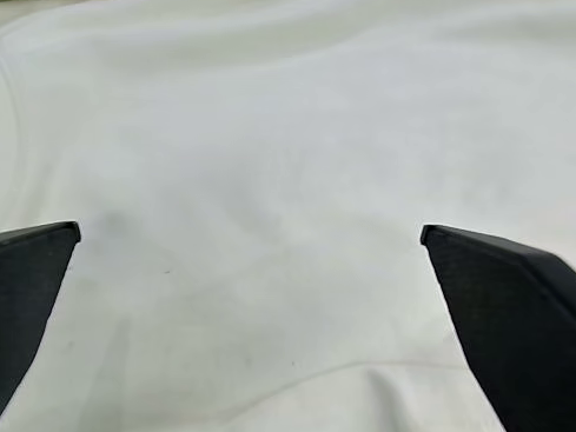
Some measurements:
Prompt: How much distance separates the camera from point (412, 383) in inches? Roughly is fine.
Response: I'd say 5 inches.

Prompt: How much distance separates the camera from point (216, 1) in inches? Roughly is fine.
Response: I'd say 7 inches.

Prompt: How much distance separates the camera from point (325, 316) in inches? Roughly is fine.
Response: I'd say 5 inches.

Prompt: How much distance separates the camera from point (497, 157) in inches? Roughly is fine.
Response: I'd say 6 inches.

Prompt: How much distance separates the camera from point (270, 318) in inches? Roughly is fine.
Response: I'd say 5 inches.

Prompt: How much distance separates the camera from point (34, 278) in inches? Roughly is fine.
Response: I'd say 3 inches.

